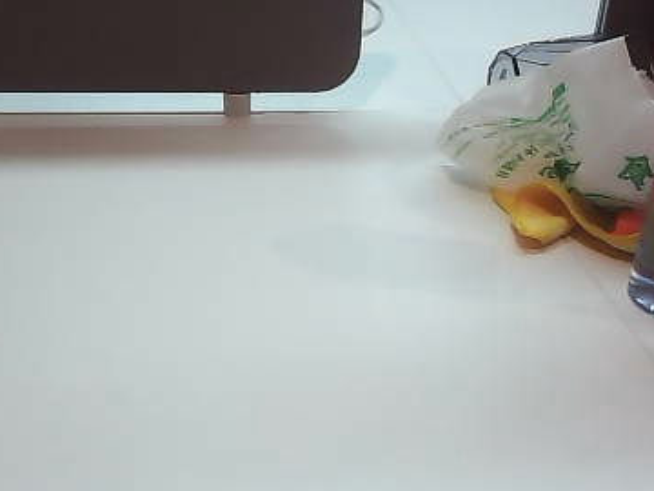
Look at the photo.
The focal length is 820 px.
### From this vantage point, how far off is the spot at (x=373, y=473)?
326 millimeters

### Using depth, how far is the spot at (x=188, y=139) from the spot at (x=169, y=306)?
247 millimeters

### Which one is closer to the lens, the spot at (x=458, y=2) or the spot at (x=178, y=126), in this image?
the spot at (x=178, y=126)

